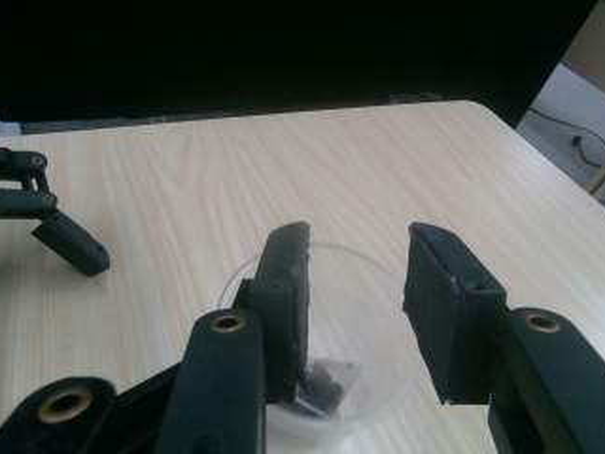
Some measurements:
(1) Which is the more faraway one, point (265, 99) or point (356, 231)? Reply in plain English.
Solution: Seen from the camera, of point (265, 99) and point (356, 231) the further one is point (265, 99).
(2) Tell me the distance from the viewpoint to point (528, 52). Measure in centimetres. Reply in plain English.
Solution: Measured from the camera, point (528, 52) is 100.2 centimeters away.
(3) How far does the camera sit from point (428, 193)? Measure in centimetres. Reply in plain English.
Solution: The distance from the camera to point (428, 193) is 33.9 centimeters.
(4) What depth does the camera see point (48, 381) at? Measure in centimetres. Reply in plain English.
Solution: The camera sees point (48, 381) at a depth of 20.9 centimeters.
(5) Looking at this photo, what's the depth of point (333, 159)? Measure in centimetres. Reply in plain English.
Solution: The estimated depth of point (333, 159) from the camera is 35.5 centimeters.
